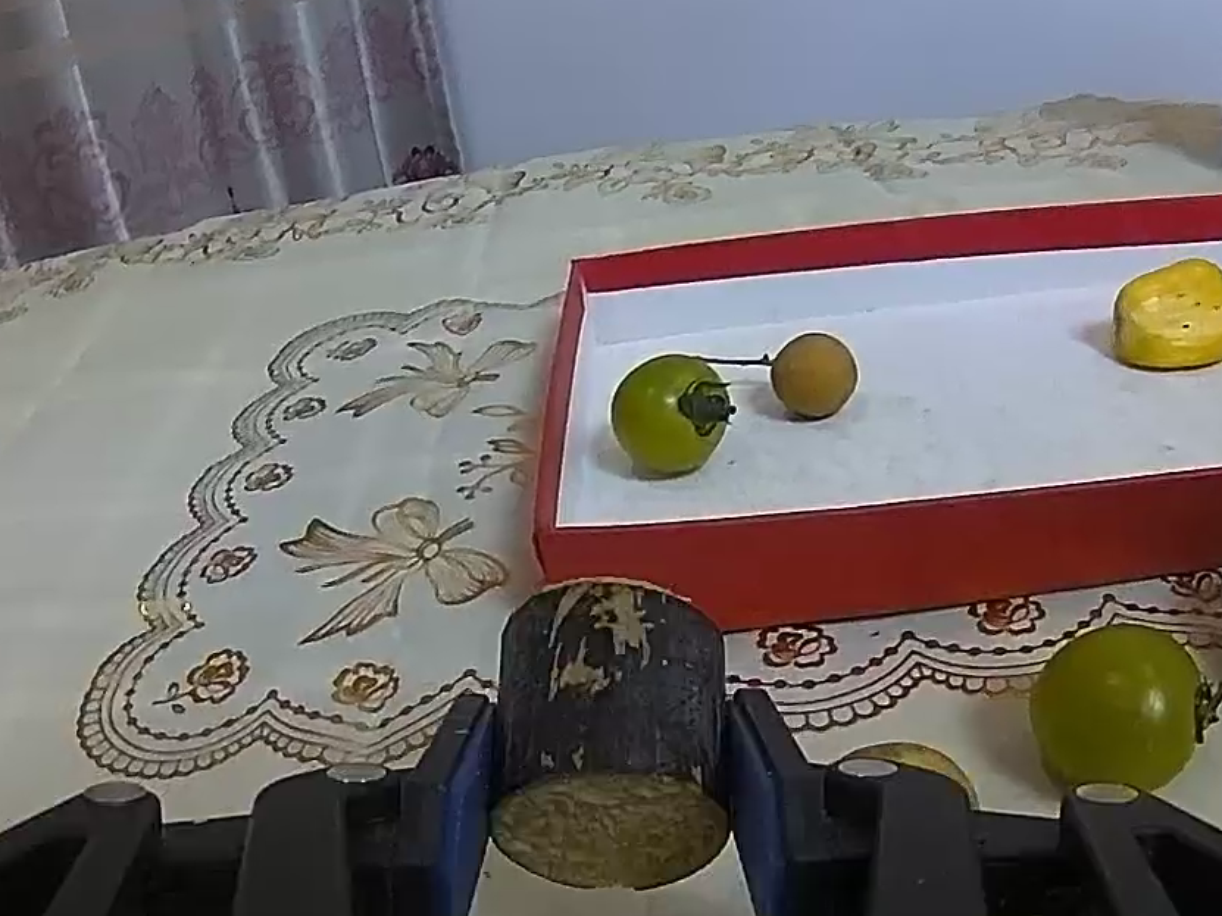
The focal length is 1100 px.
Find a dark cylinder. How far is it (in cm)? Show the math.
Location: (606, 669)
Endpoints: (610, 581), (610, 885)
Size in pixels = 885 − 581 = 304 px
True size ≈ 4.0 cm
Depth = focal length × true size / size in pixels = 1100 × 4.0 / 304 = 14.5 cm
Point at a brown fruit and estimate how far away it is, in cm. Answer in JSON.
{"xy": [810, 377], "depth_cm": 33.2}
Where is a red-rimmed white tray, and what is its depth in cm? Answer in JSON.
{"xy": [999, 456], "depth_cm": 30.9}
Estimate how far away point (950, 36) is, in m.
1.15
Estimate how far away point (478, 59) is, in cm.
133.9
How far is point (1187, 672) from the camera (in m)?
0.19
